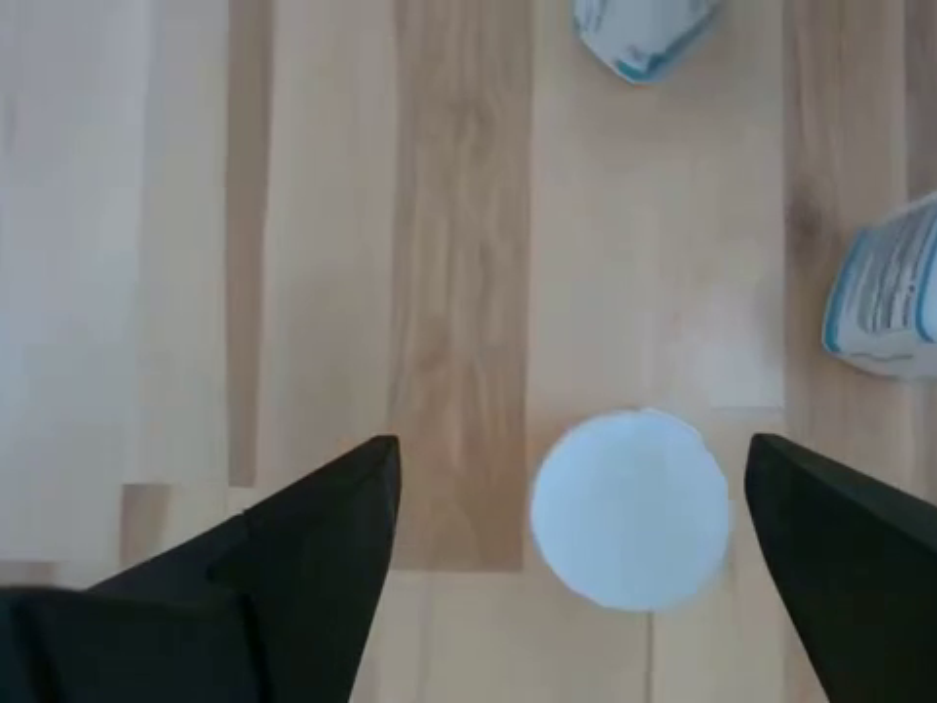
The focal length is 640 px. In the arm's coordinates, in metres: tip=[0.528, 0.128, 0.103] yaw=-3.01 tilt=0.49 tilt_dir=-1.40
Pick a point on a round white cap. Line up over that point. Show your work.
Round white cap: pixel (629, 496)
Where the gripper would land: (570, 459)
Offset right in the picture ≈ 0.013 m
Offset up in the picture ≈ -0.009 m
Picture right, in the arm's axes = (cos(yaw), sin(yaw)) = (cos(-3.01), sin(-3.01)) = (-0.991, -0.131)
Picture up, in the arm's axes = (-sin(yaw), cos(yaw)) = (0.131, -0.991)
Move = offset right × picture right + offset up × picture up = 0.013 × (-0.991, -0.131) + (-0.009) × (0.131, -0.991) = (-0.014, 0.007) m
Target = tip + move = (0.528, 0.128) + (-0.014, 0.007) = (0.514, 0.135) m
Length of the move = √((-0.014)² + 0.007²) = 0.016 m
Lined up to begin with (within 0.02 m)? 0.016 < 0.02, so yes
